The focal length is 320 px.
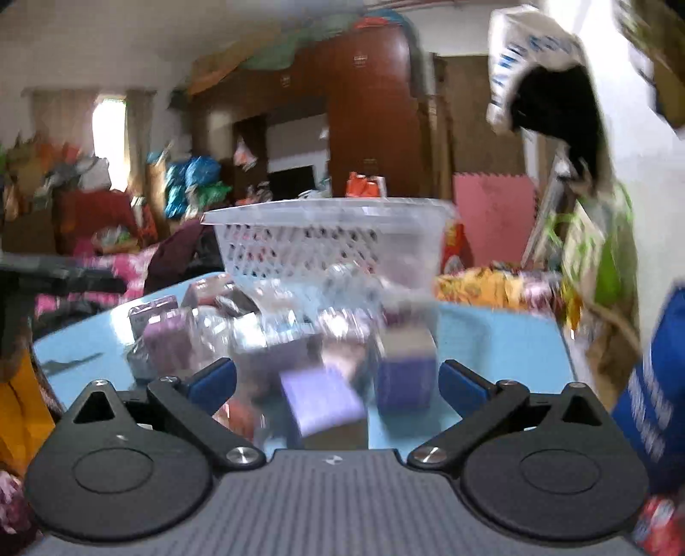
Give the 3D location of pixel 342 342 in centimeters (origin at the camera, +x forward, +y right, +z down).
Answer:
(26.4, 0.2, 4.6)

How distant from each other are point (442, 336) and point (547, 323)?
146 mm

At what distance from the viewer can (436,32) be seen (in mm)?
2214

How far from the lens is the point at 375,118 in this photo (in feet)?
7.49

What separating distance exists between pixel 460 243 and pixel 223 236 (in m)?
2.40

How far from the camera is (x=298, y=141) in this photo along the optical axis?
10.343 ft

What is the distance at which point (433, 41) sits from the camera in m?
2.26

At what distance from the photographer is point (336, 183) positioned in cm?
261.7

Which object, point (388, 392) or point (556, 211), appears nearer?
point (388, 392)

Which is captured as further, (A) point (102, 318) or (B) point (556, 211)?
(B) point (556, 211)

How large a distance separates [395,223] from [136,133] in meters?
4.07

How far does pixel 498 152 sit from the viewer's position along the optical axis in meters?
2.35

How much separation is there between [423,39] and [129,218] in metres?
3.42

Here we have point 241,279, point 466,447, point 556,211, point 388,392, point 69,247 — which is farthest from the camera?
point 69,247

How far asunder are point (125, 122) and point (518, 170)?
4.20m

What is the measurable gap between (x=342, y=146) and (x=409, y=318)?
2.55m

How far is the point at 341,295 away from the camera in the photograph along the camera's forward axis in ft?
1.02

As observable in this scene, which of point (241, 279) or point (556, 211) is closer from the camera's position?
point (241, 279)

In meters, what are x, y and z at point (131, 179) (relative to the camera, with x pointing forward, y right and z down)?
(3.012, -2.440, -1.262)

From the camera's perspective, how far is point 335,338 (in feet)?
0.88

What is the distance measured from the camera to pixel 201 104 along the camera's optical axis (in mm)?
3053

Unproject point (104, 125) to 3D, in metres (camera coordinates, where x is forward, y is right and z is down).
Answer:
(2.571, -2.715, -1.862)

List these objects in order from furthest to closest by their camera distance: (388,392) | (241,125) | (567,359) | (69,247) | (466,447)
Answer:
(241,125)
(69,247)
(567,359)
(388,392)
(466,447)
